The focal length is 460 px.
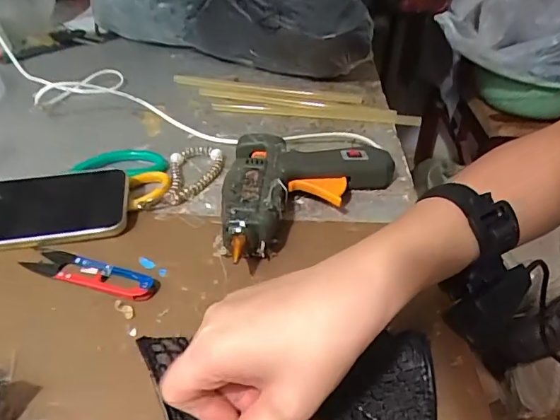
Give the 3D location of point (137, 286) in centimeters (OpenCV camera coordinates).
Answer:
(-11.0, 5.9, 36.5)

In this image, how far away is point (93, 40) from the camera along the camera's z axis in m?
0.81

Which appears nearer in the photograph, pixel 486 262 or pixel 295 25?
pixel 486 262

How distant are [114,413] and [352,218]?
9.99 inches

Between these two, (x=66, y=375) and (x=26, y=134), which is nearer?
(x=66, y=375)

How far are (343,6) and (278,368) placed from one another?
56.0 centimetres

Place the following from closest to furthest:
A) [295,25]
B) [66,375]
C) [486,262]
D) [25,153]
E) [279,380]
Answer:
[279,380], [486,262], [66,375], [25,153], [295,25]

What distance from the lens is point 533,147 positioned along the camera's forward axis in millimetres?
328

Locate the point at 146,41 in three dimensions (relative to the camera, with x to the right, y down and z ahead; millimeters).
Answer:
(-221, -280, 779)

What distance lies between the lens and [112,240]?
405mm

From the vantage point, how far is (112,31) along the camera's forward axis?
2.648ft

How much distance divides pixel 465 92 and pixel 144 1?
80.7cm

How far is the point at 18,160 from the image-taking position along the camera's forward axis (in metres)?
0.53

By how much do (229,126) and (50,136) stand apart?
20.4 centimetres

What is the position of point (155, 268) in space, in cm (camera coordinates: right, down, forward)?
(-10.1, 4.8, 38.6)

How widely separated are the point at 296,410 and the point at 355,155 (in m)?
0.28

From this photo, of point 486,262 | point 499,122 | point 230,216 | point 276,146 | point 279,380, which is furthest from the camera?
point 499,122

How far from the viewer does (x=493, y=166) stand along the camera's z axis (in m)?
0.32

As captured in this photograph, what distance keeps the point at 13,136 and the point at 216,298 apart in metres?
0.36

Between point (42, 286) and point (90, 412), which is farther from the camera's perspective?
point (42, 286)

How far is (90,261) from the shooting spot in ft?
1.28

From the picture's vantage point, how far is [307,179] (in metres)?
0.44

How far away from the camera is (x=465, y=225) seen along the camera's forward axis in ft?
0.90
